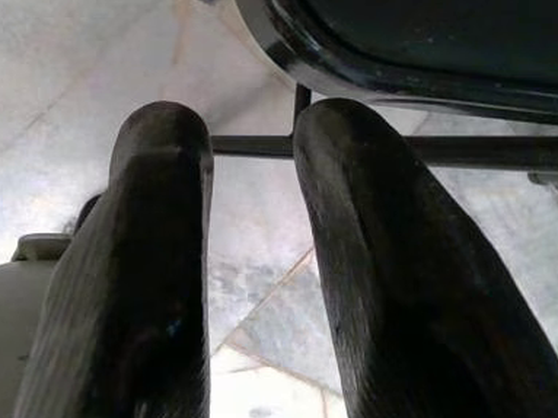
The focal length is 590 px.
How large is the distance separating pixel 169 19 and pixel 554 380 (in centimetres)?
61.6

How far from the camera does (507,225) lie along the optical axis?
0.750m

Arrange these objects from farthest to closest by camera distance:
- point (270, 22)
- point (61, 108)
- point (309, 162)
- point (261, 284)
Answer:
1. point (261, 284)
2. point (61, 108)
3. point (270, 22)
4. point (309, 162)

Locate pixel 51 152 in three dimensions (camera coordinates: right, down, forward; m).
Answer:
(-0.246, -0.061, 0.617)

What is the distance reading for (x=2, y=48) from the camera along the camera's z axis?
59.5 centimetres

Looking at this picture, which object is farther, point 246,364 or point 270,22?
point 246,364

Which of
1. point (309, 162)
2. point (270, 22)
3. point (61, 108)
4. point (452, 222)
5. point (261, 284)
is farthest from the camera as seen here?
point (261, 284)

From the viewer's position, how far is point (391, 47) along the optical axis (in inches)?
10.09

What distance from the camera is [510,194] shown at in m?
0.746

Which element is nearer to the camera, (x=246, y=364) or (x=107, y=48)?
(x=107, y=48)

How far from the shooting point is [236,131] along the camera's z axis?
0.656 metres

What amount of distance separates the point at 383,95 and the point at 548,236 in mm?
577

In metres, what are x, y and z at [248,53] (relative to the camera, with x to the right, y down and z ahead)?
(-0.034, -0.176, 0.648)

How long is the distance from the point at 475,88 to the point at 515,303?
22.2 cm

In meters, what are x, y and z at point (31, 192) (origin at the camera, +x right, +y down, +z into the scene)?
(-0.267, -0.017, 0.617)

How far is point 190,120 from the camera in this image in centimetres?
10.0

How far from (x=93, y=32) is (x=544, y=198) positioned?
57.9 cm

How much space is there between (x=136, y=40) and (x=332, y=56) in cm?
42.5

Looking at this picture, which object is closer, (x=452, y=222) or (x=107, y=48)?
(x=452, y=222)

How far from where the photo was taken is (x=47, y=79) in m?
0.608

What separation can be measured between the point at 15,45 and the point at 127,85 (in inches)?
4.97

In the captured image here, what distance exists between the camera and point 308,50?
255mm

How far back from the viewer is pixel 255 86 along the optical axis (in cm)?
65.4
